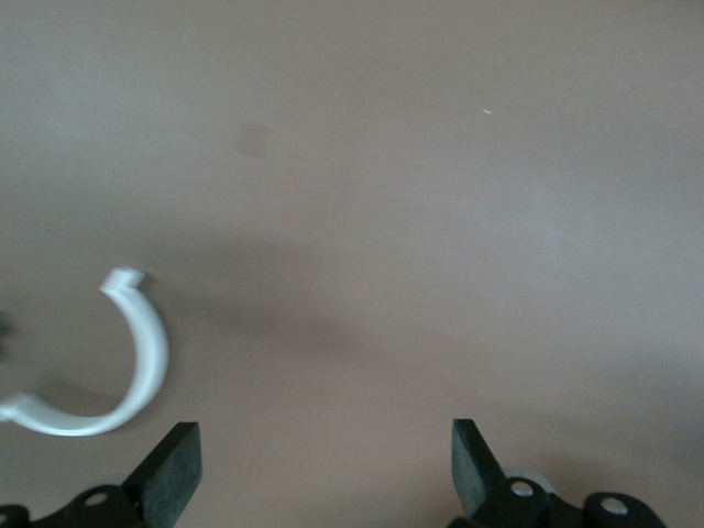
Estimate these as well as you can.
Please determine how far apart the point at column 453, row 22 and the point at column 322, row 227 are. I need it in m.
~0.215 metres
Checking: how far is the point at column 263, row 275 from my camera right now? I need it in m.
~0.402 metres
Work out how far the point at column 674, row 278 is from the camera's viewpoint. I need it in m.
~0.394 metres
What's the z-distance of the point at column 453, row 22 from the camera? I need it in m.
~0.373 metres
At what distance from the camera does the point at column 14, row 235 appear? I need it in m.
~0.403 metres
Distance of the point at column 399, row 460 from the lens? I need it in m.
~0.419 metres
